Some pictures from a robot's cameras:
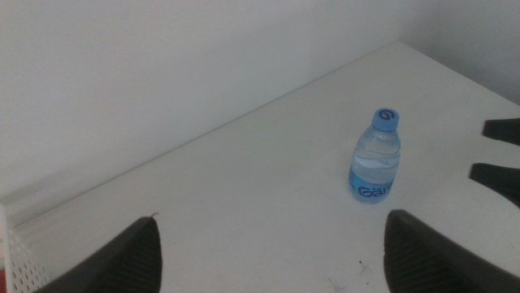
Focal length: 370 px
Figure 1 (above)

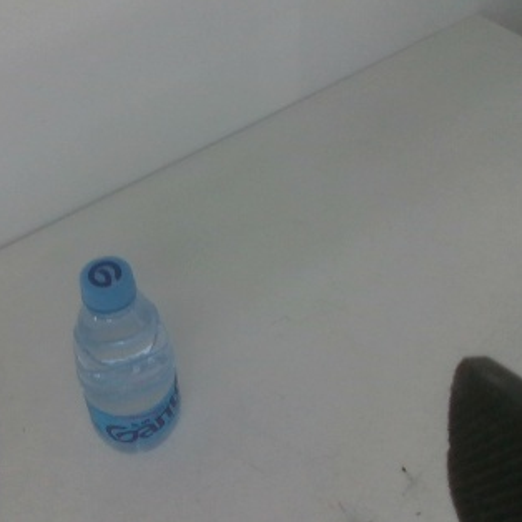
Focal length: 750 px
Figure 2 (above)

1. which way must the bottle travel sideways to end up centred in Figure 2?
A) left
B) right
B)
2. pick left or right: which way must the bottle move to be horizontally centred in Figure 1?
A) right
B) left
B)
